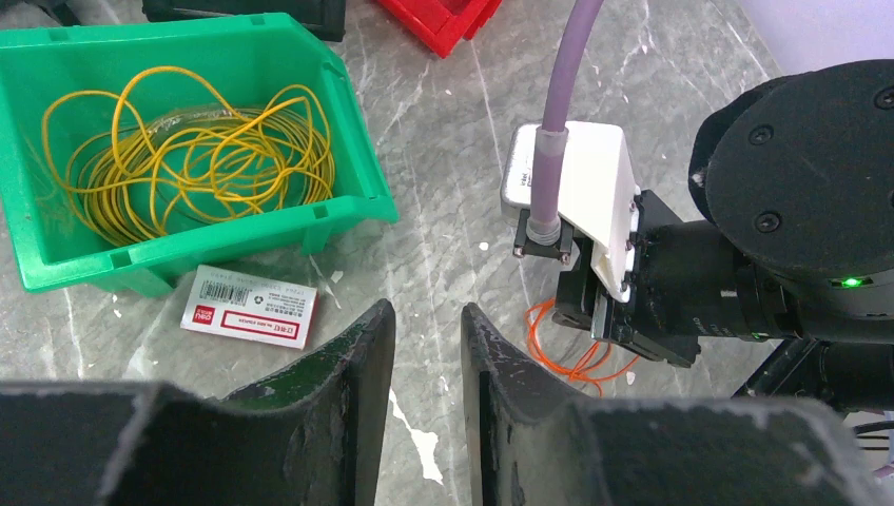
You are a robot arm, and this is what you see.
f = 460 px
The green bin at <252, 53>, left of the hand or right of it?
Left.
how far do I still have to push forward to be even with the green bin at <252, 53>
17.2 cm.
